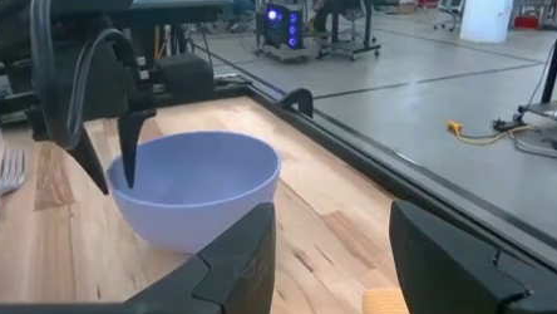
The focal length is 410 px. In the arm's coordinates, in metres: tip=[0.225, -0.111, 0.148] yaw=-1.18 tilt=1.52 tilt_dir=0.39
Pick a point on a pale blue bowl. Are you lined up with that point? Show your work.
Pale blue bowl: at (200, 190)
Going straight down, the gripper lands: below the image
Offset right in the image ≈ -0.098 m
Offset up in the image ≈ 0.274 m
Image right, in the arm's axes = (cos(yaw), sin(yaw)) = (cos(-1.18), sin(-1.18)) = (0.381, -0.925)
Image up, in the arm's axes = (-sin(yaw), cos(yaw)) = (0.925, 0.381)
Move = offset right × image right + offset up × image up = -0.098 × (0.381, -0.925) + 0.274 × (0.925, 0.381) = (0.216, 0.195) m
Target = tip + move = (0.225, -0.111) + (0.216, 0.195) = (0.441, 0.084) m
Distance to move = √(0.216² + 0.195²) = 0.291 m
Lined up (within 0.02 m)? 0.291 ≥ 0.02, so no
